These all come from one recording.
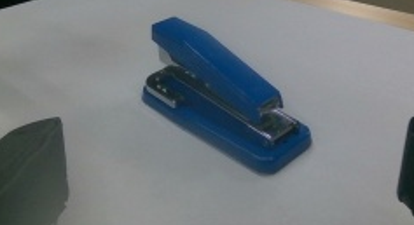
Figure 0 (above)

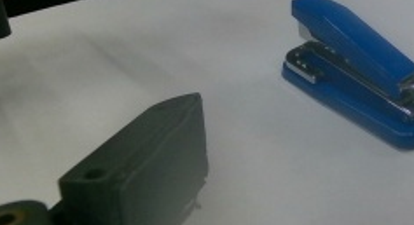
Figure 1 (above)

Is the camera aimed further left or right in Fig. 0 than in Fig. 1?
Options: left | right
right
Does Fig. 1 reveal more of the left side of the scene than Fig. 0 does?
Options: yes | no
yes
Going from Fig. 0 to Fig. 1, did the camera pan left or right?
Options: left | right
left
